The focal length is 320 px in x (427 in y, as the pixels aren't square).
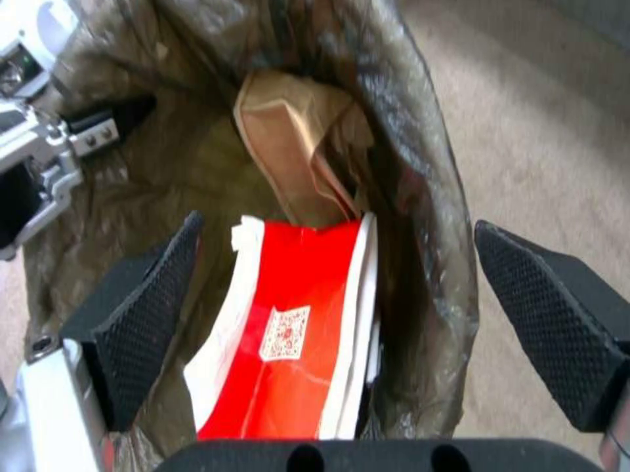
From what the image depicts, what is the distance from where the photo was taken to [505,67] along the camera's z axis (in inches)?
25.58

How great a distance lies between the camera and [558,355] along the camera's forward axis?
0.084 meters

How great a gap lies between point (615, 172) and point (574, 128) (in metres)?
0.086

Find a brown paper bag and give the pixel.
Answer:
(296,143)

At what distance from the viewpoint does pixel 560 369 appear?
0.084 meters

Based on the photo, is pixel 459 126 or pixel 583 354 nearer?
pixel 583 354

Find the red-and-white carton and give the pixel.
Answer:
[296,348]

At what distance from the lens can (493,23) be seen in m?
0.708

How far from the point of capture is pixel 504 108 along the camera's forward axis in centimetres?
61.2

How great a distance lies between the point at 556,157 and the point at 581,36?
0.780ft

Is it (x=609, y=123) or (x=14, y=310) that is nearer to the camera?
(x=609, y=123)

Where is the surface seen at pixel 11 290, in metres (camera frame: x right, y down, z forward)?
(-0.879, 0.114, 0.901)

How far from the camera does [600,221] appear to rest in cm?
47.5

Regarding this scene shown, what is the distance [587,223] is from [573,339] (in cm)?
52.8

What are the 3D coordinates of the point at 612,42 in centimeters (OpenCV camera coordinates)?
(54.6, -27.4, 59.4)

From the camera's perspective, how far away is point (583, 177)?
20.11 inches

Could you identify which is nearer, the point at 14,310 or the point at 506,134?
the point at 506,134

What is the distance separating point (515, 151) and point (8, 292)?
1305 mm

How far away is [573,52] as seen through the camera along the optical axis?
61.3 centimetres
